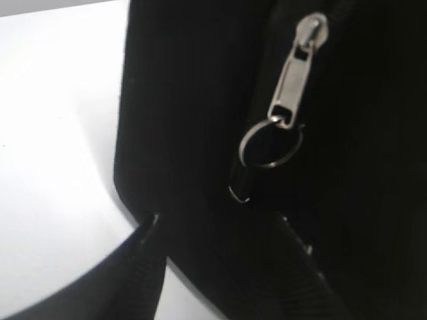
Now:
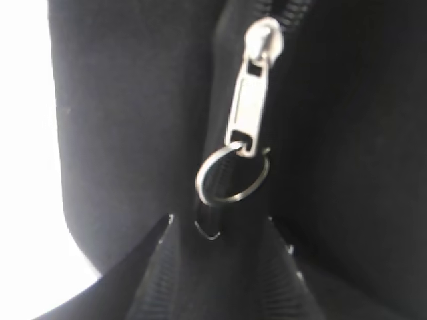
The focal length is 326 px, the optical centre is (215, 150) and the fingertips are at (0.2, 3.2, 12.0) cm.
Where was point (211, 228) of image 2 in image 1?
[242, 193]
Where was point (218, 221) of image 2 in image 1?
[249, 187]
